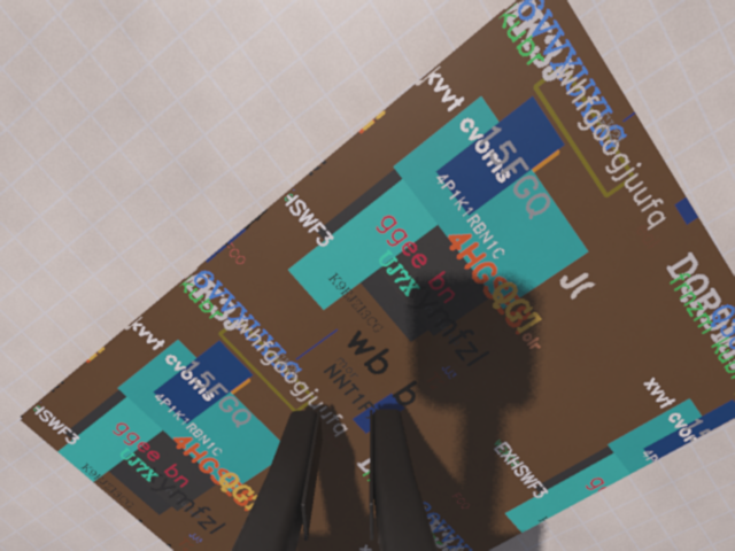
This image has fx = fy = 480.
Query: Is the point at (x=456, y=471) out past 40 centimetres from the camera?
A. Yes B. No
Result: B
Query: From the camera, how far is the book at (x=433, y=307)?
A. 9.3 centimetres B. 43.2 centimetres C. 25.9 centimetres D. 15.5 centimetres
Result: D
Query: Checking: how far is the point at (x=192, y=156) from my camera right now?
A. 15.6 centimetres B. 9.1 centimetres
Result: A
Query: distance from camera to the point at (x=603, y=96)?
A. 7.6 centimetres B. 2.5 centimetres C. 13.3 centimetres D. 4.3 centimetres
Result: C
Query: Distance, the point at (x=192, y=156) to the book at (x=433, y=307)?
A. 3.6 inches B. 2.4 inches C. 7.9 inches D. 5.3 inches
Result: A
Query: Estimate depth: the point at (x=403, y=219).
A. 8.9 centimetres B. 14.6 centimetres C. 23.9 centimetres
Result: B
